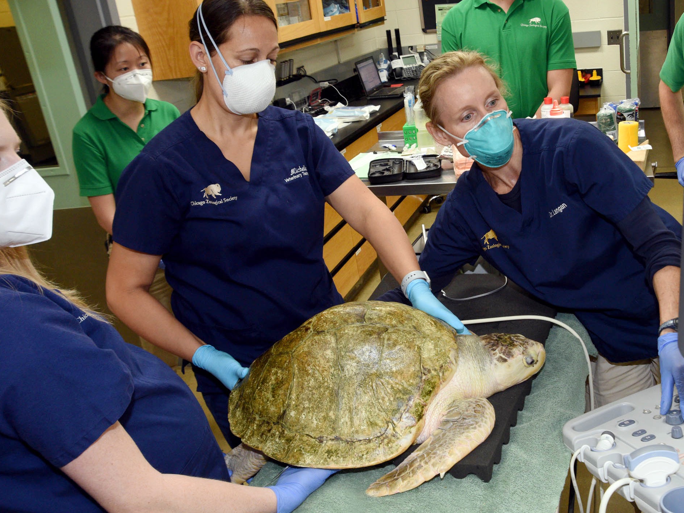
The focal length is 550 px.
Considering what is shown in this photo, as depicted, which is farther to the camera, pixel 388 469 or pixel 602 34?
pixel 602 34

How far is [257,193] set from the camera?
145 centimetres

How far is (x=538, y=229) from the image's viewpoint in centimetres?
145

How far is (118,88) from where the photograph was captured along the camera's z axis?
2446 millimetres

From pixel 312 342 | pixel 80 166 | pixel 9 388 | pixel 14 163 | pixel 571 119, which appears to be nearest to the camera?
pixel 9 388

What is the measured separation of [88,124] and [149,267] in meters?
1.39

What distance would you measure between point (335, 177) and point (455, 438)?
818 millimetres

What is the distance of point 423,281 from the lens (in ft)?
4.82

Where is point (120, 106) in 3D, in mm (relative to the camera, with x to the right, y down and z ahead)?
(-1016, -688, 2524)

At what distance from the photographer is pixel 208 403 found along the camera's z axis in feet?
5.37

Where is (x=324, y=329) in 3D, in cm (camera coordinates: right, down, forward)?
(-4, 17, 127)

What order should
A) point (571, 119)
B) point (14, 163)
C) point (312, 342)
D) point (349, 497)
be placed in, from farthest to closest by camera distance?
point (571, 119) > point (312, 342) > point (349, 497) > point (14, 163)

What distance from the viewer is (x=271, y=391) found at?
4.10 feet

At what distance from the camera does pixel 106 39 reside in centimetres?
238

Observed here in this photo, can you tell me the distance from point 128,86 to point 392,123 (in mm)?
2430

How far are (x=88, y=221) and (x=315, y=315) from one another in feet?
7.85

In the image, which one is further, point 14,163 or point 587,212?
point 587,212

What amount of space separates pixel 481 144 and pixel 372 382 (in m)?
0.70

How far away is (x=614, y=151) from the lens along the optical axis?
1361 millimetres

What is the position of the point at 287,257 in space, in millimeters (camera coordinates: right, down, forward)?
(-150, 3, 1506)

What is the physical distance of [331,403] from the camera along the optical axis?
1.17m

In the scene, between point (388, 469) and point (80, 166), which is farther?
point (80, 166)

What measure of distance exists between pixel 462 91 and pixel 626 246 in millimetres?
592
